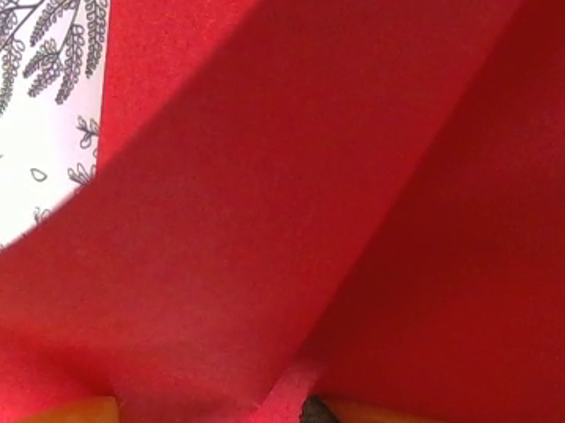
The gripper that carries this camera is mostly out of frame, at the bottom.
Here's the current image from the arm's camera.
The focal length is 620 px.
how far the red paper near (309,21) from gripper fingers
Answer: 60 mm.
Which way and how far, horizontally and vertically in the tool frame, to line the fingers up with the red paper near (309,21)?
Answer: Right 10 mm / up 58 mm.
